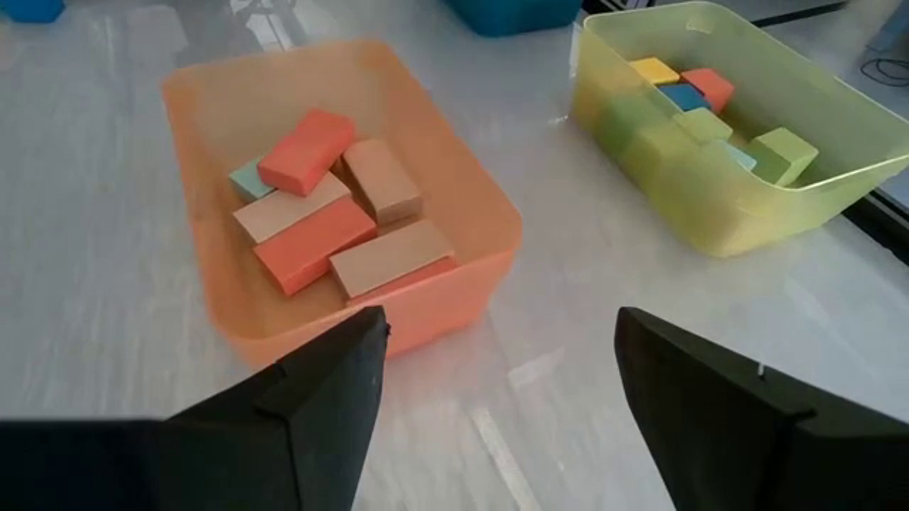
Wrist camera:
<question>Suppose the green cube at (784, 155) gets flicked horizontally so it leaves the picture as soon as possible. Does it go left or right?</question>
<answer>right</answer>
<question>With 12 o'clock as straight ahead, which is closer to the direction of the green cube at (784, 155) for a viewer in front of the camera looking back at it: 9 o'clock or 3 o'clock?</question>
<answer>9 o'clock</answer>
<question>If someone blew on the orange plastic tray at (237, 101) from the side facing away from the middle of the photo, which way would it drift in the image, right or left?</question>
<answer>right</answer>
